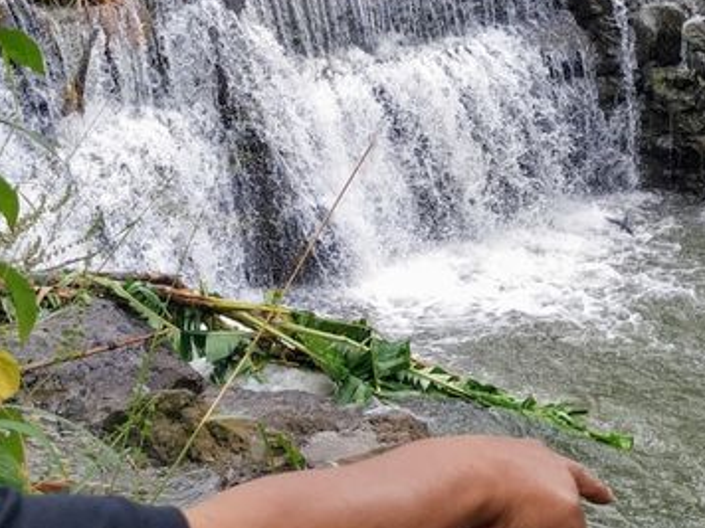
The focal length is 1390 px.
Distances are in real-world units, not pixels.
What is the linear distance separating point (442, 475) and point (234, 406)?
3.86 metres

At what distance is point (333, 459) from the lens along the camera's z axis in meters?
4.41

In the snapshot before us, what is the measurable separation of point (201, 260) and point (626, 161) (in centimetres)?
333

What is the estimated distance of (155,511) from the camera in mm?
988

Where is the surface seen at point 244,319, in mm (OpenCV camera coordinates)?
(-395, 203, 5094)

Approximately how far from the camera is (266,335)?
5281 millimetres

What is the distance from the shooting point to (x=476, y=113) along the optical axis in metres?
9.10

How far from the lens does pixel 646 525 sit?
215 inches

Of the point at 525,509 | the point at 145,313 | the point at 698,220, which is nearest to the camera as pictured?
the point at 525,509

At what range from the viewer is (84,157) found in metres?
7.75

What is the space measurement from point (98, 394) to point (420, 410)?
140 centimetres

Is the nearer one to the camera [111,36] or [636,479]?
[636,479]

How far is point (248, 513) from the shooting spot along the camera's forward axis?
102 centimetres

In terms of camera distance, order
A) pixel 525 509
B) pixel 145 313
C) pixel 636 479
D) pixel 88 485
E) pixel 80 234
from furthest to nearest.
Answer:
1. pixel 80 234
2. pixel 636 479
3. pixel 145 313
4. pixel 88 485
5. pixel 525 509

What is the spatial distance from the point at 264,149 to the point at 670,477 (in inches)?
136

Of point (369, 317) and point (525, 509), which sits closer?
point (525, 509)

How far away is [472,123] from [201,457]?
17.0ft

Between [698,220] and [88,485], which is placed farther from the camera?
[698,220]

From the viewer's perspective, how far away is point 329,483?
1081 millimetres

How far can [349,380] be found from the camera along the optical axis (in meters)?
5.36

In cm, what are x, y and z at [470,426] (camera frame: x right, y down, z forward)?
(46, 63, 543)

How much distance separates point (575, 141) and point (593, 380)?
3.16 m

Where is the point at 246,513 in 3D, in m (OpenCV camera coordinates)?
(-0.08, 0.18, 1.02)
